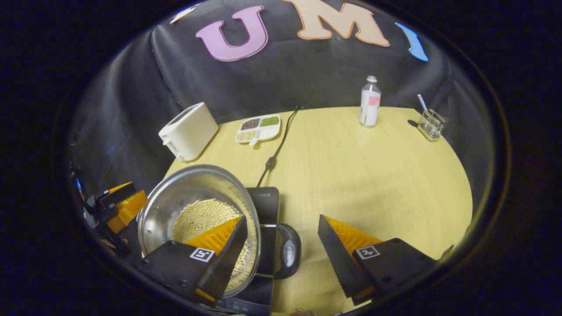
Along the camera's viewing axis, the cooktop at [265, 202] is 21 cm out.
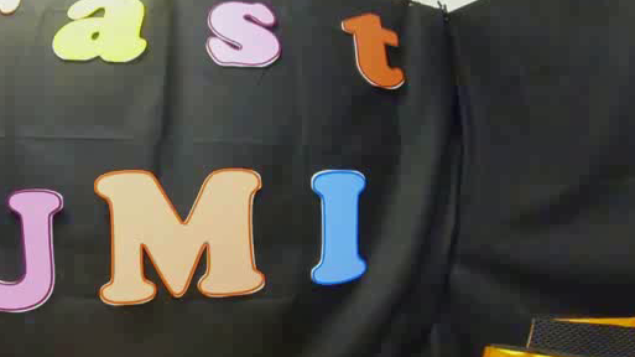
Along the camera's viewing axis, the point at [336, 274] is 88 cm out.
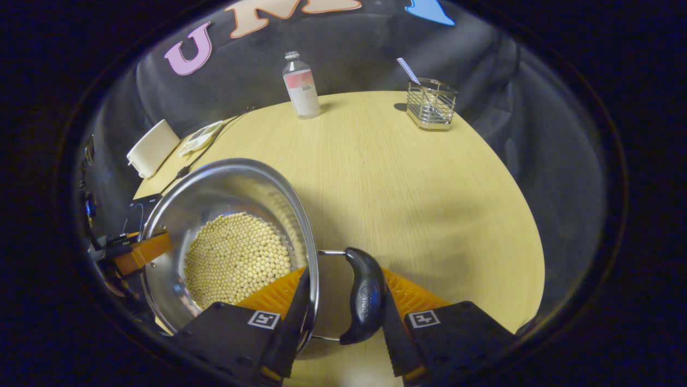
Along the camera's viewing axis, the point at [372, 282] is 10 cm out.
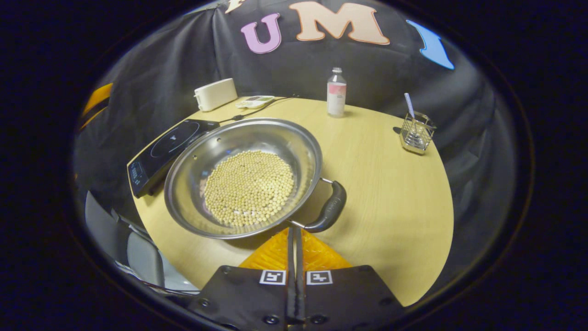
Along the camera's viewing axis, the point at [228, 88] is 60 cm out.
